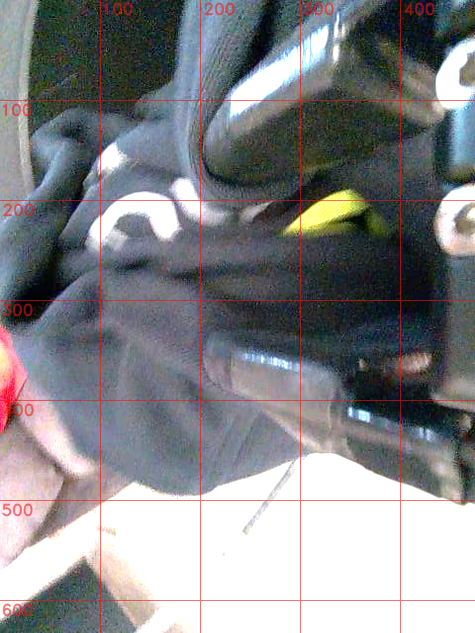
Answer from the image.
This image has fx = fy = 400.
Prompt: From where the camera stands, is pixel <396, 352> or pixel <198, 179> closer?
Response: Pixel <396, 352>.

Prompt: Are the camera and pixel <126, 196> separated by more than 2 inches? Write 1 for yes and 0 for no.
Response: 1

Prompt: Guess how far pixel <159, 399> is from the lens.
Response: 5.1 inches.

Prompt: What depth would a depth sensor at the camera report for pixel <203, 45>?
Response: 3.3 inches.

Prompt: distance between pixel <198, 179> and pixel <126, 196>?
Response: 2.2 inches.

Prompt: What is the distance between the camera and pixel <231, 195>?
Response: 3.8 inches.

